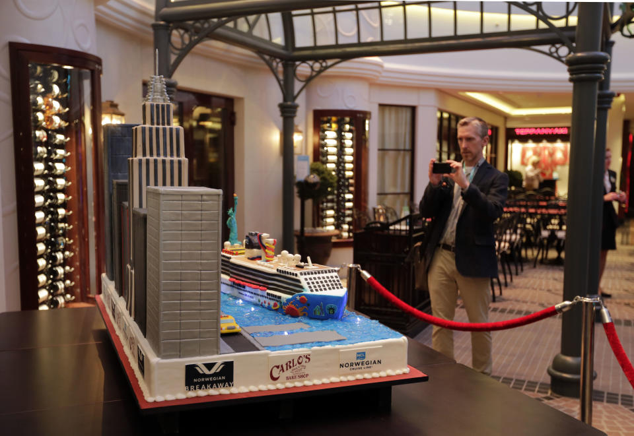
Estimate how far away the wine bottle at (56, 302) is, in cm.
460.2
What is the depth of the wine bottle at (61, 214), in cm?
463.3
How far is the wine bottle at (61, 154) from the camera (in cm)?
458.2
